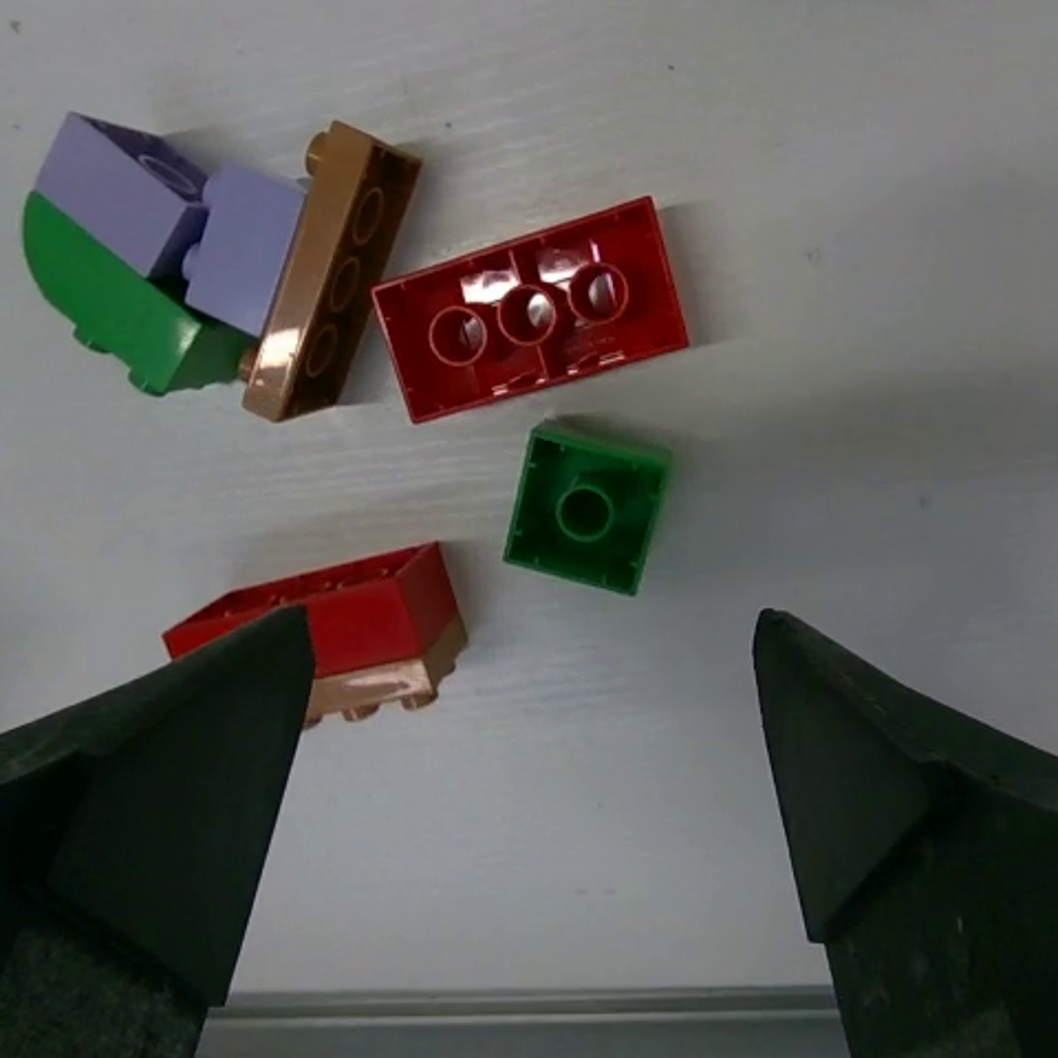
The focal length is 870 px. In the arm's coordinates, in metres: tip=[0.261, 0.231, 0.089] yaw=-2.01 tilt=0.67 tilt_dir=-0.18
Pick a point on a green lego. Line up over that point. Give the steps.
Green lego: pixel (591, 494)
Spot straight below the gripper: (587, 553)
Error right in the picture ≈ -0.001 m
Error up in the picture ≈ 0.013 m
Picture right, in the arm's axes = (cos(yaw), sin(yaw)) = (cos(-2.01), sin(-2.01)) = (-0.425, -0.905)
Picture up, in the arm's axes = (-sin(yaw), cos(yaw)) = (0.905, -0.425)
Move = error right * picture right + error up * picture up = -0.001 * (-0.425, -0.905) + 0.013 * (0.905, -0.425) = (0.012, -0.005) m
New position = tip + move = (0.261, 0.231) + (0.012, -0.005) = (0.273, 0.226) m
Distance to move = sqrt(0.012^2 + (-0.005)^2) = 0.013 m
Lined up already (within 0.02 m)? 0.013 < 0.02, so yes
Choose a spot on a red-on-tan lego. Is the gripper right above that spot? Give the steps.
Red-on-tan lego: pixel (384, 618)
Spot straight below the gripper: (587, 553)
Error right in the picture ≈ -0.045 m
Error up in the picture ≈ -0.015 m
Picture right, in the arm's axes = (cos(yaw), sin(yaw)) = (cos(-2.01), sin(-2.01)) = (-0.425, -0.905)
Picture up, in the arm's axes = (-sin(yaw), cos(yaw)) = (0.905, -0.425)
Move = error right * picture right + error up * picture up = -0.045 * (-0.425, -0.905) + (-0.015) * (0.905, -0.425) = (0.006, 0.047) m
New position = tip + move = (0.261, 0.231) + (0.006, 0.047) = (0.267, 0.278) m
Distance to move = sqrt(0.006^2 + 0.047^2) = 0.047 m
Lined up (within 0.02 m)? 0.047 >= 0.02, so no
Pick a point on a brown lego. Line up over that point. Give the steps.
Brown lego: pixel (364, 177)
Spot straight below the gripper: (587, 553)
Error right in the picture ≈ -0.044 m
Error up in the picture ≈ 0.081 m
Picture right, in the arm's axes = (cos(yaw), sin(yaw)) = (cos(-2.01), sin(-2.01)) = (-0.425, -0.905)
Picture up, in the arm's axes = (-sin(yaw), cos(yaw)) = (0.905, -0.425)
Move = error right * picture right + error up * picture up = -0.044 * (-0.425, -0.905) + 0.081 * (0.905, -0.425) = (0.092, 0.005) m
New position = tip + move = (0.261, 0.231) + (0.092, 0.005) = (0.353, 0.236) m
Distance to move = sqrt(0.092^2 + 0.005^2) = 0.092 m
Lined up already (within 0.02 m)? 0.092 >= 0.02, so no
